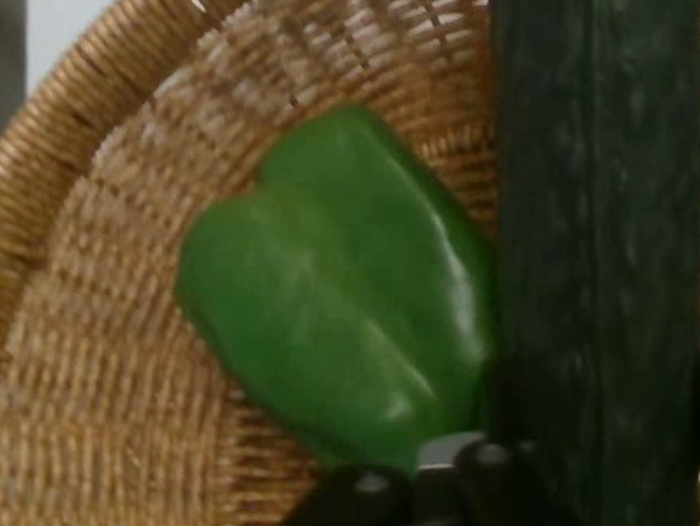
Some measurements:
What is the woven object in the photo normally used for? Holding or carrying items
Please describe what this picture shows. The picture shows a green bell pepper and a long dark green vegetable resembling a cucumber in a woven basket, with parts of a dark gripper at the bottom edge.
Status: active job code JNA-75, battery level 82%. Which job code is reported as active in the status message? JNA-75
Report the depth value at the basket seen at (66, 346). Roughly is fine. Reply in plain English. 278 millimeters from the camera.
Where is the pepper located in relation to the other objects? The pepper is in the woven basket, next to the long dark green vegetable.
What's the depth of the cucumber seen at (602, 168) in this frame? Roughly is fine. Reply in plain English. It's 166 millimeters away.
